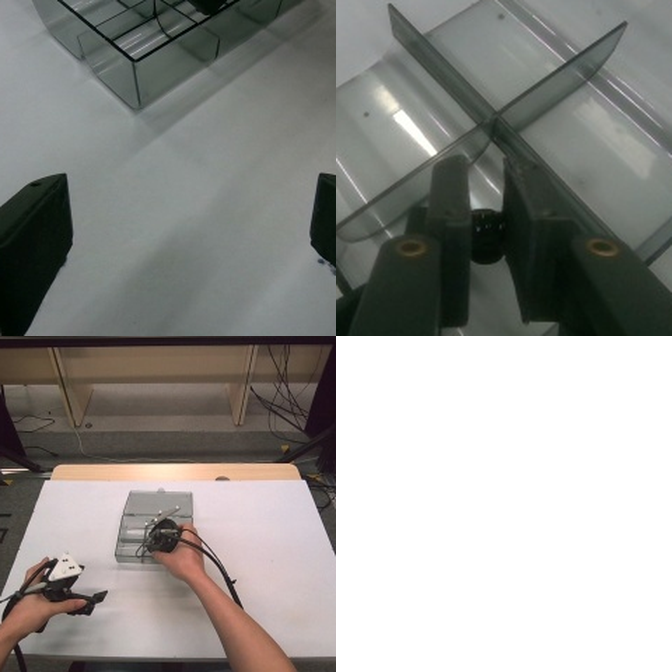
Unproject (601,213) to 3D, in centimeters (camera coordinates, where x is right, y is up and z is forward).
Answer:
(3.3, -1.5, 13.5)

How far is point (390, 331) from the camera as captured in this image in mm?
48

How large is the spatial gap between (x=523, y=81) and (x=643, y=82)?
4.8 centimetres

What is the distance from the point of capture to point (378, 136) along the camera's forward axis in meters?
0.140

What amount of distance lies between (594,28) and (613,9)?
0.015 metres

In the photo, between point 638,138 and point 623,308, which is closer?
point 623,308

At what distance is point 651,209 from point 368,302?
0.111 meters

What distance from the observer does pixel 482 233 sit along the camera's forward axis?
0.297ft

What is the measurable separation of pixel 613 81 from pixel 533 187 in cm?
9.0

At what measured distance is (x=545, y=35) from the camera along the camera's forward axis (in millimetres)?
164

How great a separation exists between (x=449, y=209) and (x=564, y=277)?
0.083 ft

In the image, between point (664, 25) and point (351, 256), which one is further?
point (664, 25)

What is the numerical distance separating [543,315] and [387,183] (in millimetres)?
78

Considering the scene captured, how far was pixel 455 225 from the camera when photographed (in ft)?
0.234

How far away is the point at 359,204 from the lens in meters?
0.129

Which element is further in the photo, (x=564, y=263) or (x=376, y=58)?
(x=376, y=58)

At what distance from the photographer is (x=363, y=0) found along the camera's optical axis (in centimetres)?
14.5

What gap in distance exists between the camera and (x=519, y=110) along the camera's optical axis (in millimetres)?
126

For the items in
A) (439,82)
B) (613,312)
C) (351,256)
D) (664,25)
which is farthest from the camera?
(664,25)

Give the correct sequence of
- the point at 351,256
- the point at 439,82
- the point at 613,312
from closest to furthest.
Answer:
the point at 613,312, the point at 351,256, the point at 439,82

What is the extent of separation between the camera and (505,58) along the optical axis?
0.517ft

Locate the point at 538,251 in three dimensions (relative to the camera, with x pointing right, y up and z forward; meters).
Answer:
(0.006, -0.016, 0.074)

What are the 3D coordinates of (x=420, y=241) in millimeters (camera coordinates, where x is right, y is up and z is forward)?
(-16, -14, 70)
